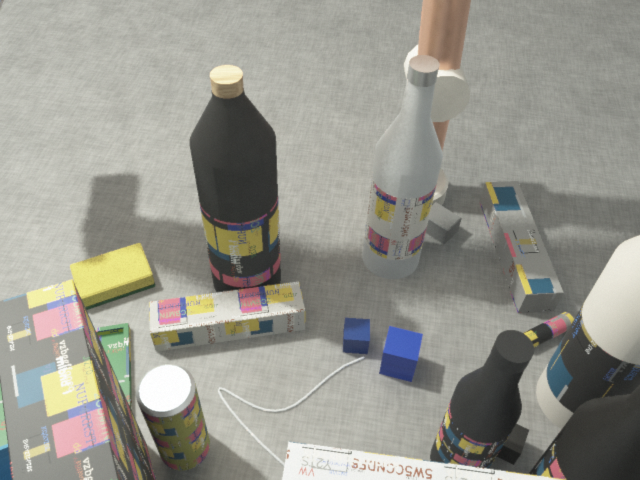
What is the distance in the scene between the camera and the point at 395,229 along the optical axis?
752mm

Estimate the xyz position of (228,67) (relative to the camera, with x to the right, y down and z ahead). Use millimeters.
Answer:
(-86, -161, 591)

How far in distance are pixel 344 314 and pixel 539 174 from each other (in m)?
0.400

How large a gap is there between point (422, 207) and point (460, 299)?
150 mm

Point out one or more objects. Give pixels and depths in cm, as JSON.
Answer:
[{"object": "sponge", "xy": [112, 276], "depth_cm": 78.3}, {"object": "bottle", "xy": [404, 179], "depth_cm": 68.9}]

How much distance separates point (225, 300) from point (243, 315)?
0.031m

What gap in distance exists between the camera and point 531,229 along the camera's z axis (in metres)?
0.833

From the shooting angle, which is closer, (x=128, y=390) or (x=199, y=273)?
(x=128, y=390)

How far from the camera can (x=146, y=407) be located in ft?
1.832

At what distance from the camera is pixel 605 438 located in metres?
0.465

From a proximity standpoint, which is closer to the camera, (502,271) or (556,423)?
(556,423)

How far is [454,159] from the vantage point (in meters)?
0.980

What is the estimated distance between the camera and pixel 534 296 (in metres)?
0.768

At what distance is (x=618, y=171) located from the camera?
0.972 metres

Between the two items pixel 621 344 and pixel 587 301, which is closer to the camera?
pixel 621 344

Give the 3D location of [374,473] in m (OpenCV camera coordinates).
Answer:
(0.032, 0.136, 0.367)

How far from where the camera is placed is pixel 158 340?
2.391ft

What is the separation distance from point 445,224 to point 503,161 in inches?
7.92
